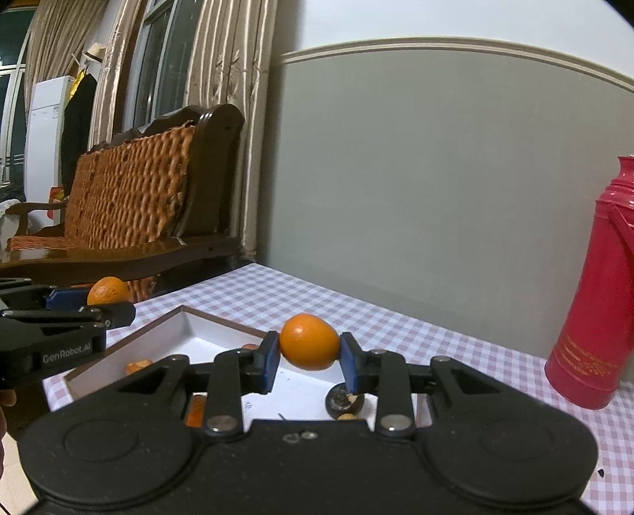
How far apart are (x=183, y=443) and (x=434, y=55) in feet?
2.116

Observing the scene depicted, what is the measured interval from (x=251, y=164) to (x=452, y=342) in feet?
1.926

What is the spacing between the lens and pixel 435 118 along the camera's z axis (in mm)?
466

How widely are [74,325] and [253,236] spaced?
63.4cm

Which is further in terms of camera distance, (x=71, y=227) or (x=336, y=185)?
(x=71, y=227)

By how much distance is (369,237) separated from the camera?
601mm

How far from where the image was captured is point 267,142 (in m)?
0.711

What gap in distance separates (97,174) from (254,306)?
3.925 feet

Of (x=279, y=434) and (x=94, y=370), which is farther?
(x=94, y=370)

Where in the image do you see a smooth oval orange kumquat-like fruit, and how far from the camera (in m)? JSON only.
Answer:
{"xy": [310, 342], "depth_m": 0.129}

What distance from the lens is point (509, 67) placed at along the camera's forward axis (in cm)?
34.8

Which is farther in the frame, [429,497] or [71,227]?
[71,227]

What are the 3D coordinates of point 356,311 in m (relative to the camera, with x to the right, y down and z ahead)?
(0.085, 0.081, 0.535)

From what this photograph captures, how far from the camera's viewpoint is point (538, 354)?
0.420 meters

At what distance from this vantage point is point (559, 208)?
14.30 inches

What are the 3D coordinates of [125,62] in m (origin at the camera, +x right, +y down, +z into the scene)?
(-1.226, -1.359, 1.301)

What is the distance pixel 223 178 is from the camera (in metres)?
0.687

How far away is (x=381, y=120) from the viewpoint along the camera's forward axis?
0.529 m
